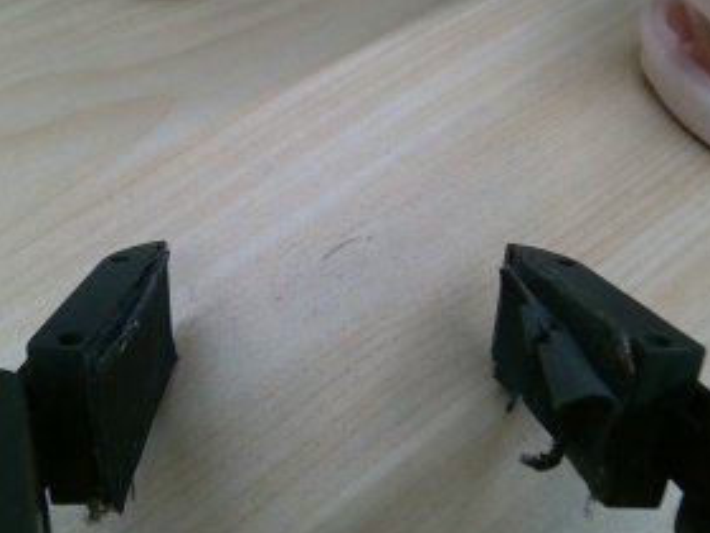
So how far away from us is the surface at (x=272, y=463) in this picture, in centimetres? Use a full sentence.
The scene depth at the surface at (x=272, y=463) is 9.6 cm.

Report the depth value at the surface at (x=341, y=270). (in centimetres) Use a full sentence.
The distance between the lens and the surface at (x=341, y=270) is 11.6 cm.

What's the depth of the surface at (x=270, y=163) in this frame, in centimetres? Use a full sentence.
The surface at (x=270, y=163) sits 12.8 cm from the camera.

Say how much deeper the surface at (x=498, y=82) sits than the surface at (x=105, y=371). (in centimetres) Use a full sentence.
Compared with the surface at (x=105, y=371), the surface at (x=498, y=82) is farther from the lens by 8.7 cm.

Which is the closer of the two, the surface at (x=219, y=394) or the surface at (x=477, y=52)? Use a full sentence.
Looking at the surface at (x=219, y=394) and the surface at (x=477, y=52), the camera sits closer to the surface at (x=219, y=394).

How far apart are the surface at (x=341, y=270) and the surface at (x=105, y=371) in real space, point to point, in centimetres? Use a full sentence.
The vector from the surface at (x=341, y=270) to the surface at (x=105, y=371) has a length of 6.2 cm.

